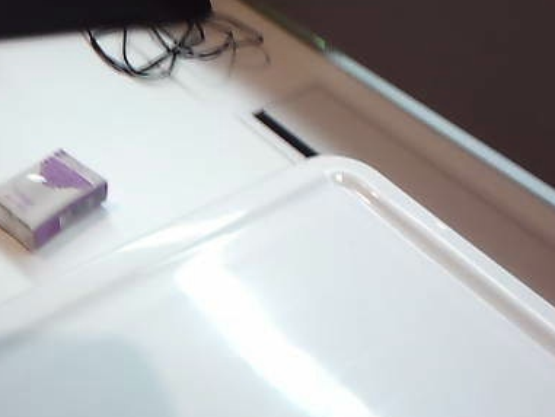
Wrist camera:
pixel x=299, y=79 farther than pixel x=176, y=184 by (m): 0.140
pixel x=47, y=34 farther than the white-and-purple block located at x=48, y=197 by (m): 0.205
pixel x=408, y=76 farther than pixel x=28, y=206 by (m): 0.180
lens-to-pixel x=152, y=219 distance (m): 0.521
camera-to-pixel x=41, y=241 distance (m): 0.481
